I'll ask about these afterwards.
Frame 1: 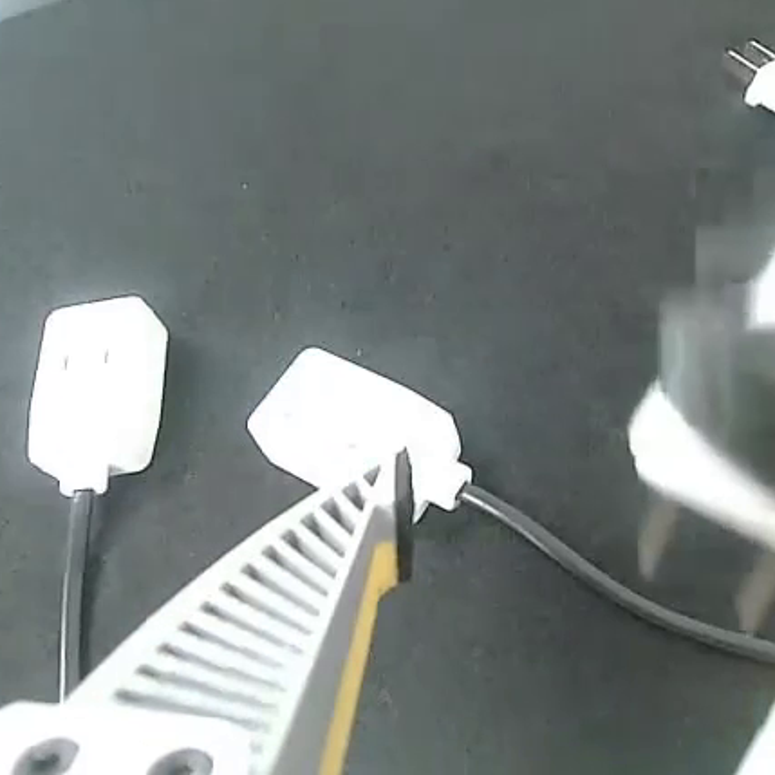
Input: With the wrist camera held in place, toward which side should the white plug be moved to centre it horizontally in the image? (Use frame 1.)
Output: Right.
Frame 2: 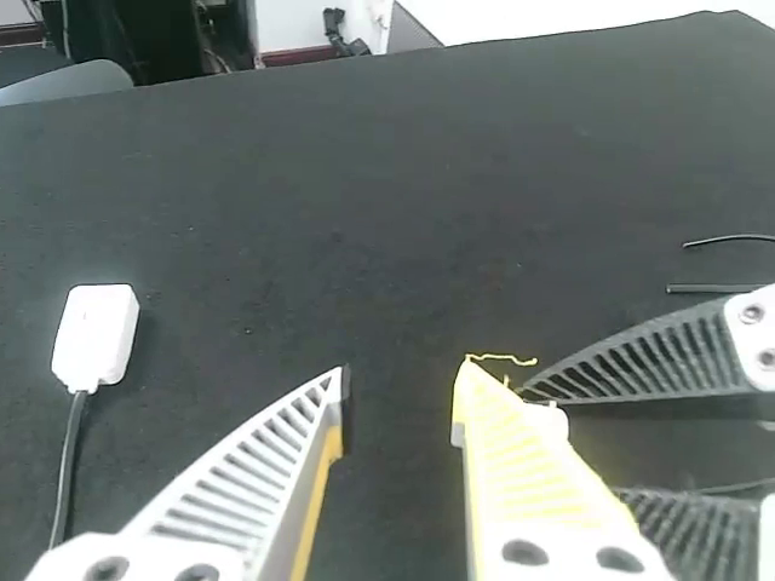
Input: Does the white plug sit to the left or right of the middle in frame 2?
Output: Left.
